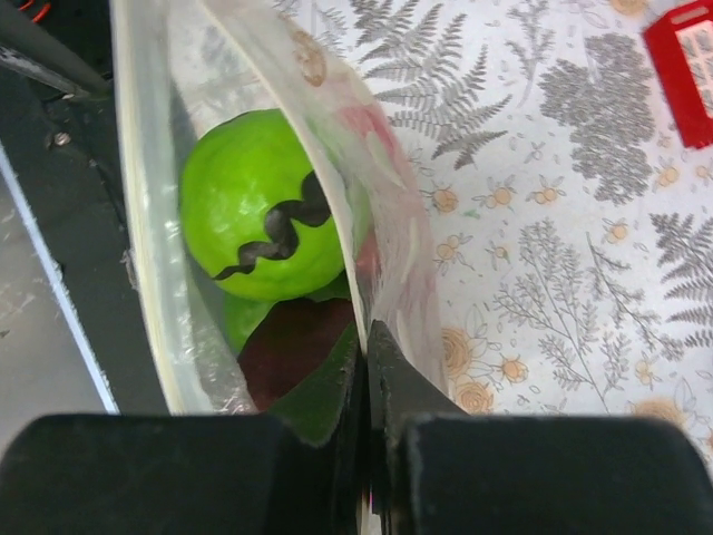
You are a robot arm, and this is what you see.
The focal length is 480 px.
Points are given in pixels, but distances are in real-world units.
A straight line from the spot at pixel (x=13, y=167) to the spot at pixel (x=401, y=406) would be 15.9 inches long.
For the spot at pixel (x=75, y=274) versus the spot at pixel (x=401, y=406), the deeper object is the spot at pixel (x=75, y=274).
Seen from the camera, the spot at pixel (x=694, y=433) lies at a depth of 14.1 inches.
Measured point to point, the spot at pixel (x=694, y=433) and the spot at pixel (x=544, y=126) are 10.4 inches apart.
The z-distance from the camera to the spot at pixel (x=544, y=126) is 14.4 inches.
